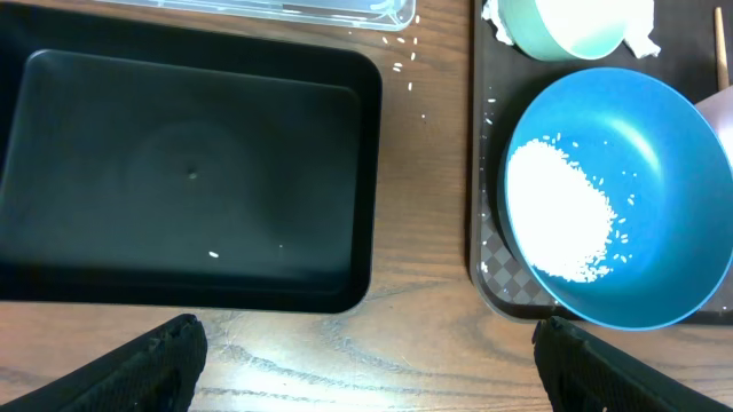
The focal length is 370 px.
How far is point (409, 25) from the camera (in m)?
0.320
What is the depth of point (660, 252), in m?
0.317
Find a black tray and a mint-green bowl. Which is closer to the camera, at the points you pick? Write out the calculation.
Black tray: pixel (191, 136), depth ≈ 27.6 cm
Mint-green bowl: pixel (581, 22), depth ≈ 33.5 cm
Compare the depths: 27.6 < 33.5
Answer: black tray
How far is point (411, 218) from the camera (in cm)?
29.9
